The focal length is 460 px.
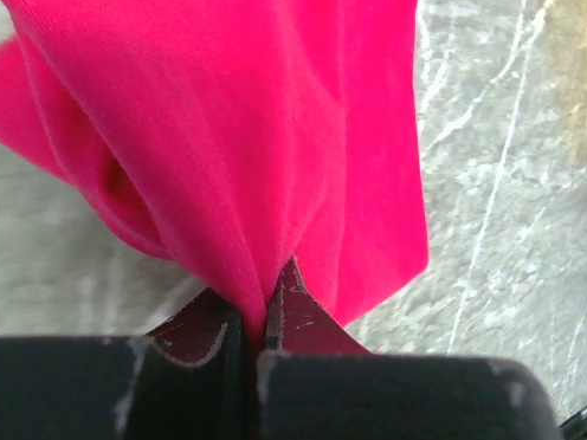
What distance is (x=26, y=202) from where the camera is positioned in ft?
0.68

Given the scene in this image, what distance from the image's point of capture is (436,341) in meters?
0.38

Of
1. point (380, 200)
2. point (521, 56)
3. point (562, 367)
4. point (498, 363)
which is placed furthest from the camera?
point (562, 367)

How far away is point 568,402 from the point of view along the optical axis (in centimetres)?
53.8

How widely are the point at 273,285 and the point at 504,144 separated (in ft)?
1.12

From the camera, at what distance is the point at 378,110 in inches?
11.08

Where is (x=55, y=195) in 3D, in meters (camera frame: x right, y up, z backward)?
(-0.111, 0.011, -0.212)

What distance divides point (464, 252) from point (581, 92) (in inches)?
8.23

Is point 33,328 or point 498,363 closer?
point 498,363

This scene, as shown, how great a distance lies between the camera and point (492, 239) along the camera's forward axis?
1.322ft

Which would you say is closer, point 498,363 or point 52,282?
point 498,363

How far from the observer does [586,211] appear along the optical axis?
485mm

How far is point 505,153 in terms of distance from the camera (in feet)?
1.29

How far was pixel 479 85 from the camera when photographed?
1.179ft

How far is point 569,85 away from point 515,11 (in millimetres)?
109

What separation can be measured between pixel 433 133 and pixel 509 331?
223mm

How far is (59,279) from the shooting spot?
0.22m

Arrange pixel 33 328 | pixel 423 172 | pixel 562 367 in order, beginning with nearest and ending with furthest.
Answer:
1. pixel 33 328
2. pixel 423 172
3. pixel 562 367

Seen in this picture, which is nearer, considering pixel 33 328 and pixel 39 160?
pixel 39 160

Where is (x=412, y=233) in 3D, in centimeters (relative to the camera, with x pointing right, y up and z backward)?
(8.1, -0.9, -32.0)

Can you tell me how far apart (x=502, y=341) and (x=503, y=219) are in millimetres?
119

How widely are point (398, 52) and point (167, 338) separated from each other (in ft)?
0.84

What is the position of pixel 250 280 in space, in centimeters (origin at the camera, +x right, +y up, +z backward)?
(-1.0, -1.4, -11.0)
